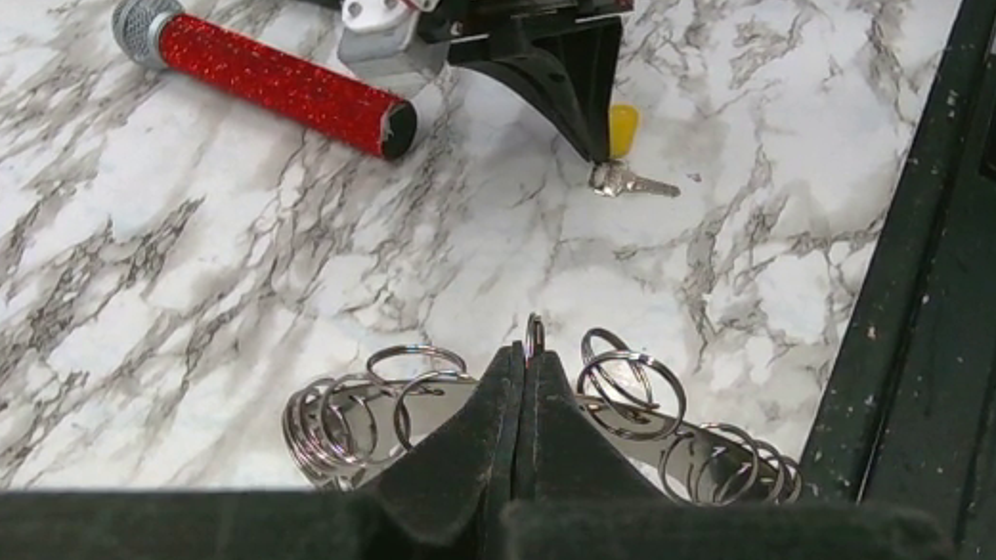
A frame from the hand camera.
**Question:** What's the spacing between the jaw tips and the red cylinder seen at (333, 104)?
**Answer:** Roughly 35.1 cm.

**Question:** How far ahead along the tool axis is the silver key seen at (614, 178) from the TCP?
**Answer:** 25.1 cm along the approach axis.

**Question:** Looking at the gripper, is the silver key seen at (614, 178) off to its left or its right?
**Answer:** Looks like right.

